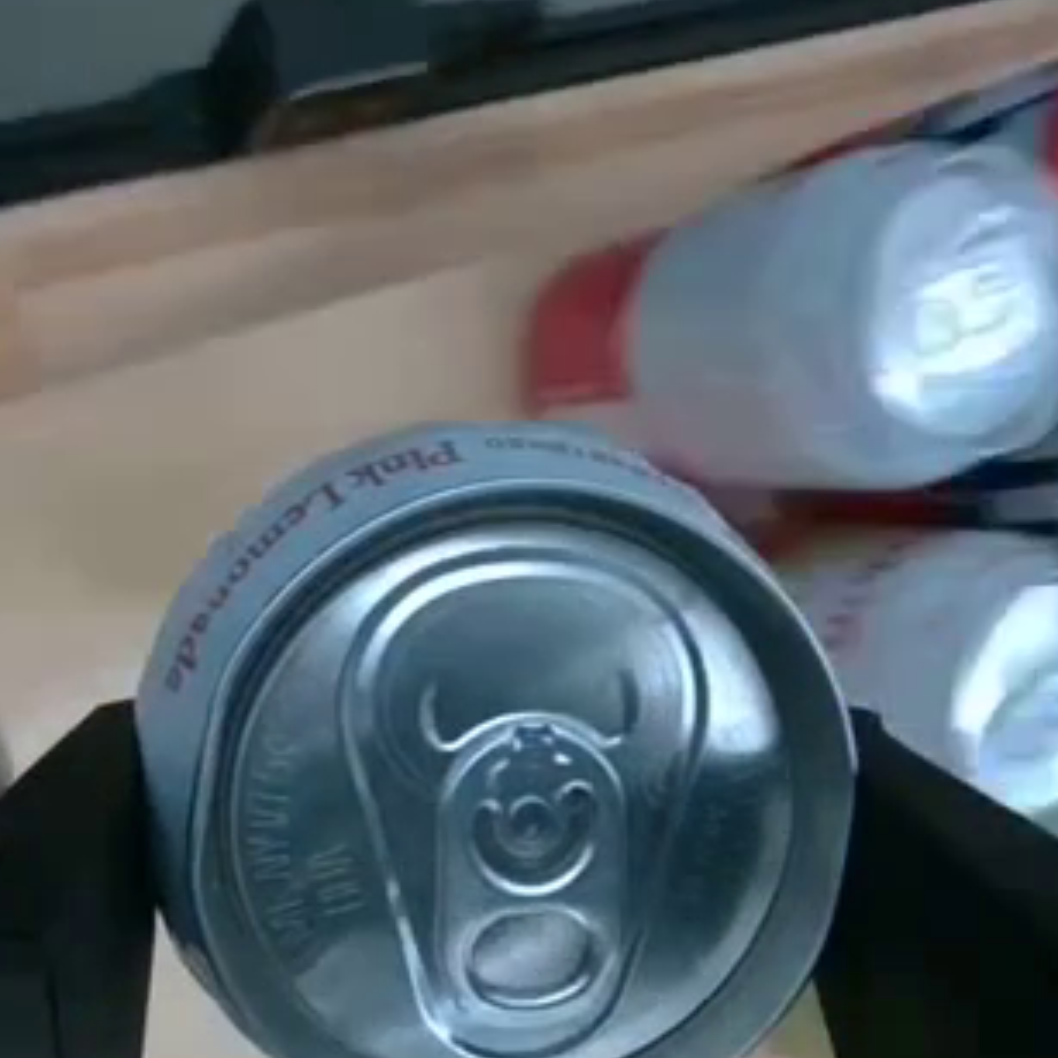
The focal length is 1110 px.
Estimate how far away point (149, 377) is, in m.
0.277
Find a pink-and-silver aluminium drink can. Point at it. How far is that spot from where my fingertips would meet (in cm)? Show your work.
Where the fingertips would meet: at (489, 767), depth ≈ 10.9 cm
Pink-and-silver aluminium drink can: at (491, 715), depth ≈ 8.7 cm
Forward = object depth - fingertip depth = 8.7 - 10.9 = -2.2 cm
Right of the fingertips ≈ -0.2 cm
Down from the fingertips ≈ -0.8 cm
Distance = √(forward² + right² + down²) = √((-2.2)² + (-0.2)² + (-0.8)²) = 2.3 cm
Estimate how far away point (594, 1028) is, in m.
0.090
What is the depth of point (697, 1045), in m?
0.089
